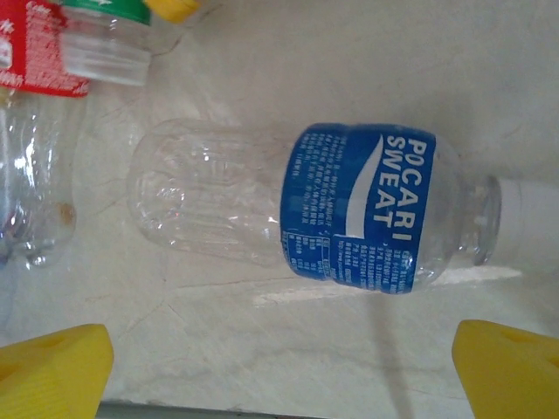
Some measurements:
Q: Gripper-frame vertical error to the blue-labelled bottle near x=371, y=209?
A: up by 0.026 m
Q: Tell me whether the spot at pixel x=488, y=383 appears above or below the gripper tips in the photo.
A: below
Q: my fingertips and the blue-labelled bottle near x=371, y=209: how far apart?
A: 0.047 m
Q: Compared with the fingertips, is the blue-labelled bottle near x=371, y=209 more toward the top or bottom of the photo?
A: top
